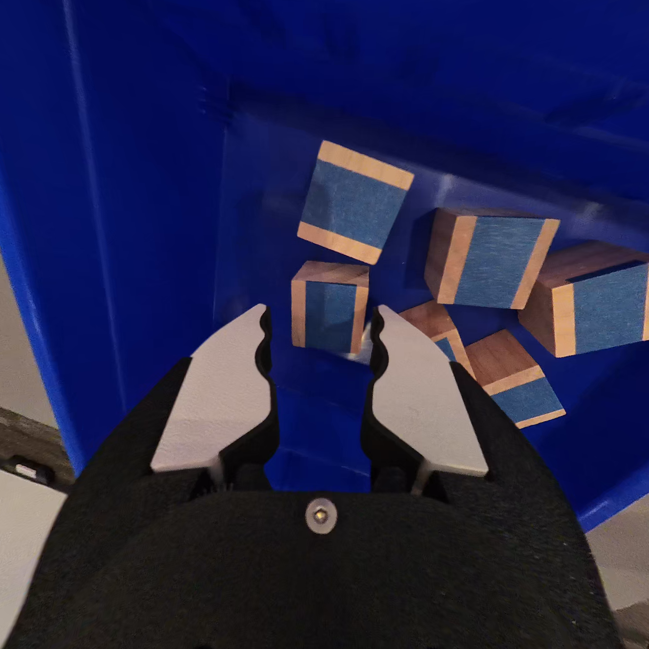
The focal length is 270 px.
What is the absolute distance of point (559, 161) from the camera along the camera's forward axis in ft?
0.367

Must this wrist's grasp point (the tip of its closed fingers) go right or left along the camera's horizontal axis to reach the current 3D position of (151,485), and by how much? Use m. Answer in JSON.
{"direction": "left", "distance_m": 0.035}

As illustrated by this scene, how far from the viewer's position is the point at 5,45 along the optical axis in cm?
6.1

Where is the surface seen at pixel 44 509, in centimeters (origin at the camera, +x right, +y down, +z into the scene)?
(-185.6, 122.8, 180.7)

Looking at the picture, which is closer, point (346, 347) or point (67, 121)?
point (67, 121)

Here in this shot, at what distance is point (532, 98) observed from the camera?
7.6 centimetres

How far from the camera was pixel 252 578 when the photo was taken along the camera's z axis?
42mm

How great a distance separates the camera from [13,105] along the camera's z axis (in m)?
0.066

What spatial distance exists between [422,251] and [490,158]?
5.2 cm

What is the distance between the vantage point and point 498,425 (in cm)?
7.1

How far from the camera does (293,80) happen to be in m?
0.109

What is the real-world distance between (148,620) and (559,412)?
0.187 m

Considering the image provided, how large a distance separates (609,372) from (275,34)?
0.803 feet

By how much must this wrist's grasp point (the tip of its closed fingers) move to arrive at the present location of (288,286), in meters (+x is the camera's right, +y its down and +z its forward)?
(-0.023, -0.017, 0.035)

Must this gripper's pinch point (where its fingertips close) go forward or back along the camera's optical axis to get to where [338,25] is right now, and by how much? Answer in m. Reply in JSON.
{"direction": "back", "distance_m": 0.075}

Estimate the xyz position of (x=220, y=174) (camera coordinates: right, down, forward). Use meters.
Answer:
(-0.058, -0.084, 0.152)

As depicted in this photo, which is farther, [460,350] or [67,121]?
[460,350]

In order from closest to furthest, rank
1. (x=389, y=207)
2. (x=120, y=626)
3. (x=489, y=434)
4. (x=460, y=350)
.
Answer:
1. (x=120, y=626)
2. (x=489, y=434)
3. (x=389, y=207)
4. (x=460, y=350)

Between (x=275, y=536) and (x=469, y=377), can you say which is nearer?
(x=275, y=536)

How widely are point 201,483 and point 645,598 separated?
1.604 feet

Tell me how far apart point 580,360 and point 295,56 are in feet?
0.720

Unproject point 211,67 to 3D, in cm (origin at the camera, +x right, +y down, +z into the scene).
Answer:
(-4.9, -11.1, 11.7)

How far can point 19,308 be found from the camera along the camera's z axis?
0.283 ft

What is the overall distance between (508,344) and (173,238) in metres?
0.191

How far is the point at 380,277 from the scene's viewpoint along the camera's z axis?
167mm

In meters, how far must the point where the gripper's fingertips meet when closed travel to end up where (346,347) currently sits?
0.024

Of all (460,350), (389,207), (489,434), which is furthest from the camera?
(460,350)
